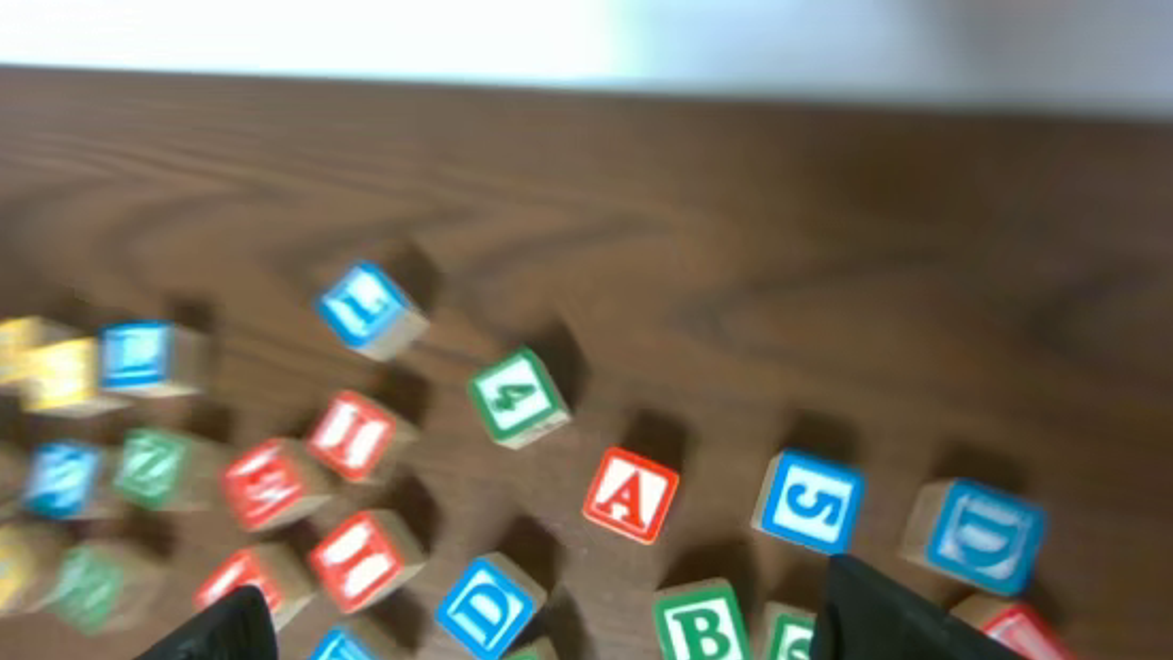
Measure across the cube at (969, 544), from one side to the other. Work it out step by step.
Real size ~ 3.2 cm
Edge pixels: (957, 577), (991, 490)
Size in the image = sqrt((991 - 957)**2 + (577 - 490)**2) = 93 px
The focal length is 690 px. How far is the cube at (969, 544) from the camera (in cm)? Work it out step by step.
Distance = focal length * real size / size in the image = 690 * 3.2 / 93 = 23.7 cm
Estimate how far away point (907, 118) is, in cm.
29.8
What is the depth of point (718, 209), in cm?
30.8
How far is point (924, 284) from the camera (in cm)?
28.4
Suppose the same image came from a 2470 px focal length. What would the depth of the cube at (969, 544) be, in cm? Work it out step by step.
Distance = focal length * real size / size in the image = 2470 * 3.2 / 93 = 85.0 cm
